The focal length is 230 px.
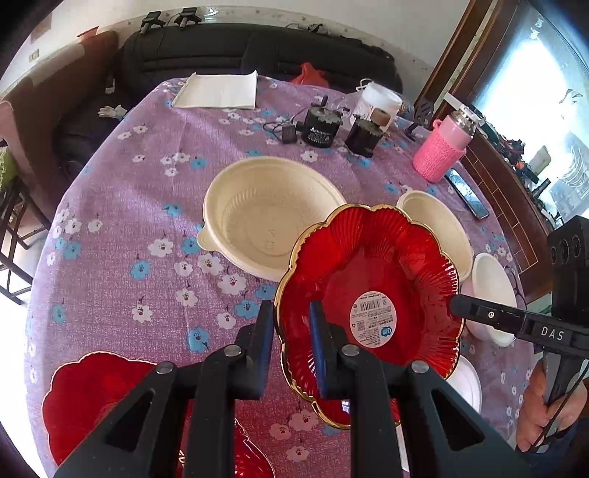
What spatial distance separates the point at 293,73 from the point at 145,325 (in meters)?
1.376

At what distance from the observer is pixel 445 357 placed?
0.442 ft

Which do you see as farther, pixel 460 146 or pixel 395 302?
pixel 460 146

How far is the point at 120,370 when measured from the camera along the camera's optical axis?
11.0 cm

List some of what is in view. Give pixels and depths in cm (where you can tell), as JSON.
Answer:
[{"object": "purple flowered tablecloth", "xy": [129, 221], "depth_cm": 20.8}, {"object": "folded white cloth", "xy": [217, 90], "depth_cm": 39.1}, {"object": "red glass plate", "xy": [368, 279]}, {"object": "white jar", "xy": [379, 103], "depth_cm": 35.6}, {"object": "pink knitted bottle", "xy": [438, 154], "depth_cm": 35.3}, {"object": "phone", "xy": [468, 195], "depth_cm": 42.3}]

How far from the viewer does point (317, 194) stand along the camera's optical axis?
9.90 inches

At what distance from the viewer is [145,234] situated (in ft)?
0.686

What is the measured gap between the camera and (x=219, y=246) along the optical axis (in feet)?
0.579

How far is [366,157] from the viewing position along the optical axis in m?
0.379

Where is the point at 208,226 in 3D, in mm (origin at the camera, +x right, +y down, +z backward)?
(-71, -18, -182)

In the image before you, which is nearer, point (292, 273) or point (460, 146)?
point (292, 273)

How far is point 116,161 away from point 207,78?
0.342 meters

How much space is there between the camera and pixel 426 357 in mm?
145

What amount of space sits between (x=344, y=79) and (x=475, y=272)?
1373mm

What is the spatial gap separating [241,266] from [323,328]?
0.100 m

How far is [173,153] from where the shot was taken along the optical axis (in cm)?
27.7

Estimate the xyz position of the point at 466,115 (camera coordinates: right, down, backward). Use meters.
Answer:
(0.325, -0.247, -0.274)

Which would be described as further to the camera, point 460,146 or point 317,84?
point 317,84
